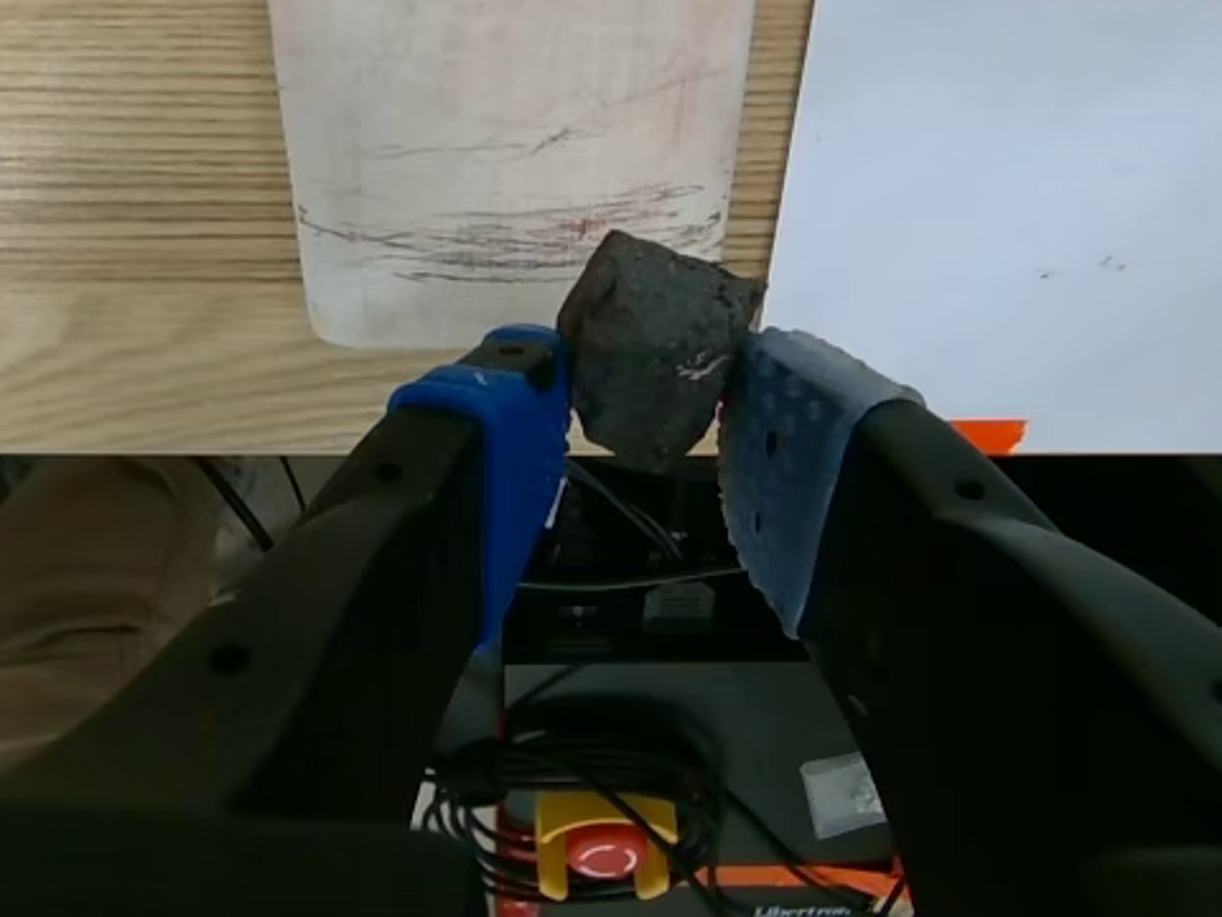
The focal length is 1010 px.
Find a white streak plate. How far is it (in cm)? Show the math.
Location: (512, 11)
Edge pixels: (273, 39), (749, 39)
Apparent span = 749 − 273 = 476 px
Physical span ≈ 6.0 cm
Distance from the camera = focal length × physical span ÷ apparent span = 1010 × 6.0 ÷ 476 = 12.7 cm
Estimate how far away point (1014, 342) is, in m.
0.17
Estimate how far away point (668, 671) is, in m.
0.44
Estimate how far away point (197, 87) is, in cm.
14.2
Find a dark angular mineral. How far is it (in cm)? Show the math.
Location: (658, 345)
Edge pixels: (559, 318), (726, 387)
Apparent span = √((726 − 559)² + (387 − 318)²) = 181 px
Physical span ≈ 2.3 cm
Distance from the camera = focal length × physical span ÷ apparent span = 1010 × 2.3 ÷ 181 = 12.8 cm
